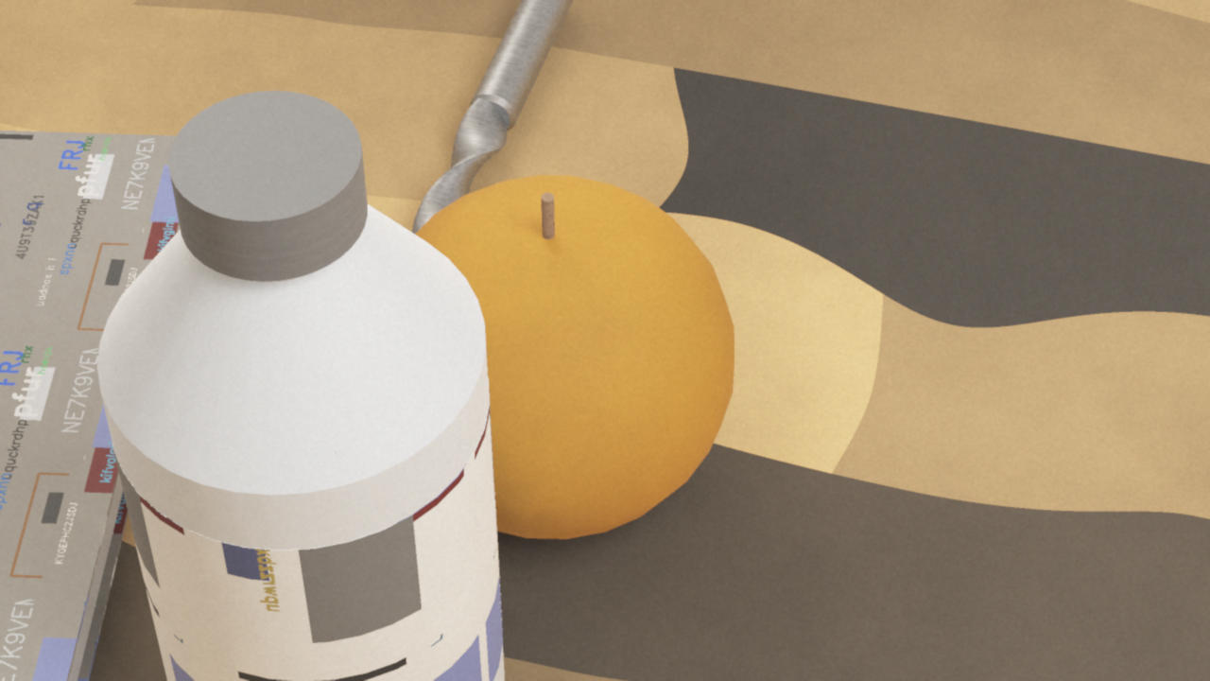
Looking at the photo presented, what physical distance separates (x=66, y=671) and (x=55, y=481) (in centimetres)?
4.8

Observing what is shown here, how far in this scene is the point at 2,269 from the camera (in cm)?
53.8

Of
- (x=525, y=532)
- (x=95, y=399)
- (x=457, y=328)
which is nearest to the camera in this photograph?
(x=457, y=328)

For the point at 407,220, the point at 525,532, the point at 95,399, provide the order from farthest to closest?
the point at 407,220 → the point at 95,399 → the point at 525,532

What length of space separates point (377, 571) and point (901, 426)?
0.160m

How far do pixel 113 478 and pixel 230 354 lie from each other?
0.127 metres

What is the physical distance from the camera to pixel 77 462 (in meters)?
0.499

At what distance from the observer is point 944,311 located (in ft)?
1.798

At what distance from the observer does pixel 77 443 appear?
0.503m

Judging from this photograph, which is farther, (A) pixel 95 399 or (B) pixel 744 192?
(B) pixel 744 192

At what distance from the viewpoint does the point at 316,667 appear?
41.8 cm

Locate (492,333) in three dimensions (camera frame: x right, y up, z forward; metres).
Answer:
(-0.021, 0.001, 0.457)

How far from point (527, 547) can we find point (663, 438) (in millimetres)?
51

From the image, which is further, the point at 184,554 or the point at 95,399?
the point at 95,399

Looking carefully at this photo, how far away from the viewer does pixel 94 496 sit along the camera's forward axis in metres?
0.493

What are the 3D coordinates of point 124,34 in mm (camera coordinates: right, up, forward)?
(-123, 78, 616)

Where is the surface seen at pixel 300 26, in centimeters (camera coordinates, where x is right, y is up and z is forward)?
(-7.8, 8.1, 61.8)

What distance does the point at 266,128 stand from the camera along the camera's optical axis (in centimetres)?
37.8

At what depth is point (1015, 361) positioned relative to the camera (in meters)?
0.537

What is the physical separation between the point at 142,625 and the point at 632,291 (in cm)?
12.3

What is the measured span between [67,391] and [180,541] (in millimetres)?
122

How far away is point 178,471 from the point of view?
38.6 cm

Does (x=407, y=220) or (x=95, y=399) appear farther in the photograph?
(x=407, y=220)
